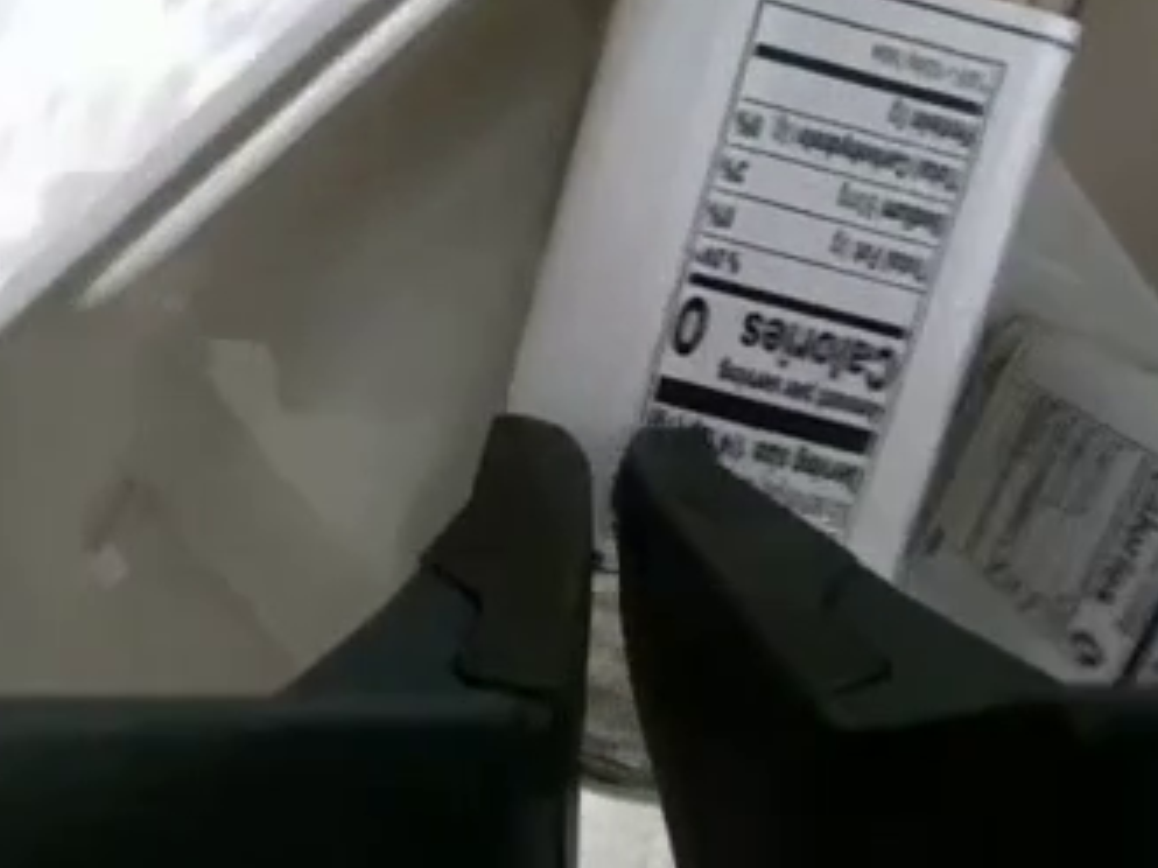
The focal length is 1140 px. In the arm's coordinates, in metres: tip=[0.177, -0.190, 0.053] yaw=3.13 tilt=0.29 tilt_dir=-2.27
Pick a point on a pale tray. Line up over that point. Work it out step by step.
Pale tray: pixel (26, 516)
Where the gripper would land: (504, 379)
Offset right in the picture ≈ -0.064 m
Offset up in the picture ≈ -0.017 m
Picture right, in the arm's axes = (cos(yaw), sin(yaw)) = (cos(3.13), sin(3.13)) = (-1.000, 0.012)
Picture up, in the arm's axes = (-sin(yaw), cos(yaw)) = (-0.012, -1.000)
Move = offset right · picture right + offset up · picture up = -0.064 · (-1.000, 0.012) + (-0.017) · (-0.012, -1.000) = (0.064, 0.016) m
Goal = tip + move = (0.177, -0.190) + (0.064, 0.016) = (0.241, -0.174) m
Distance to move = √(0.064² + 0.016²) = 0.066 m
Lined up to begin with (within 0.02 m)? 0.066 ≥ 0.02, so no
